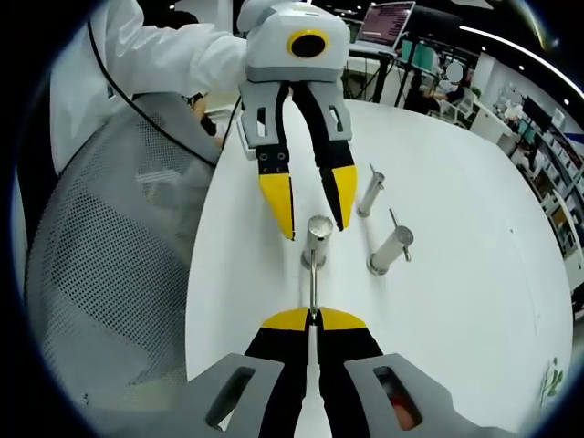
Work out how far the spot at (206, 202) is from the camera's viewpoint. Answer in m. 0.24 m
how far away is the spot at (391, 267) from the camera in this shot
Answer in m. 0.19 m
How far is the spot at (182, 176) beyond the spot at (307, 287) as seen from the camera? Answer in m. 0.06 m
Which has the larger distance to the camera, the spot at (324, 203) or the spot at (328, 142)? the spot at (324, 203)
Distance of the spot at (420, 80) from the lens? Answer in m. 1.43 m
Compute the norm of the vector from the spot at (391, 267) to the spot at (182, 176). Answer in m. 0.30 m
